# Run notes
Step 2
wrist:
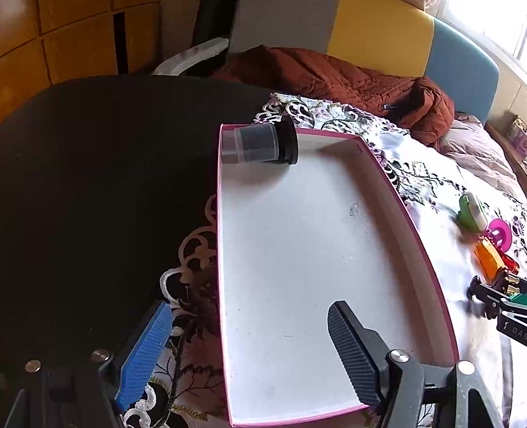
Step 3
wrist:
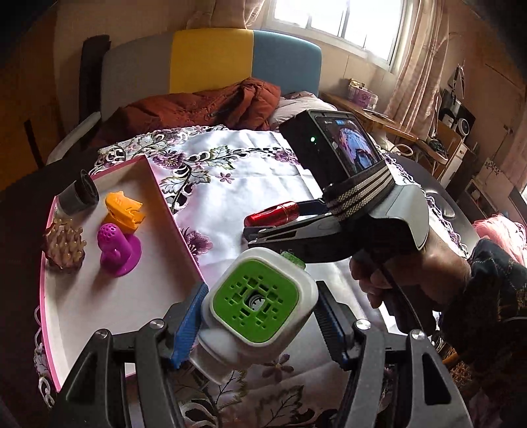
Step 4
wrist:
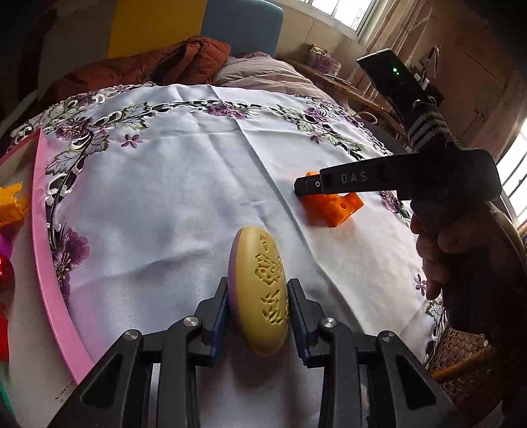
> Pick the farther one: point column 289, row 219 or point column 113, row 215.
point column 289, row 219
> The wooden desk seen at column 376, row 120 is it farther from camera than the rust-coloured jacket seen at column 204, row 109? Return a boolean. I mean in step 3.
true
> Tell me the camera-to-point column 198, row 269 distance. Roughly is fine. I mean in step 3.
around 17 cm
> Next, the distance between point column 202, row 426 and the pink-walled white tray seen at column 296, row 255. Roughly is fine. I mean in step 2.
around 16 cm
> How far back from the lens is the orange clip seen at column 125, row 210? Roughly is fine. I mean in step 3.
around 21 cm
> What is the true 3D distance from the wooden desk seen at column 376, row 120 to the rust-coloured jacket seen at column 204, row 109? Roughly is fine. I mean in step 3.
around 87 cm
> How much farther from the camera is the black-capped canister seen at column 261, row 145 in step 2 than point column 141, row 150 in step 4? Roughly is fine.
10 cm
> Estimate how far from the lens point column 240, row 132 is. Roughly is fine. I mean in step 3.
around 44 cm
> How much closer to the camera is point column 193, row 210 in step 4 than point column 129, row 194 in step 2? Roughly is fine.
10 cm
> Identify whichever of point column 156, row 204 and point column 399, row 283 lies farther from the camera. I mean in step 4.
point column 399, row 283
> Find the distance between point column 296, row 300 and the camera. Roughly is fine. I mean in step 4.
around 10 cm
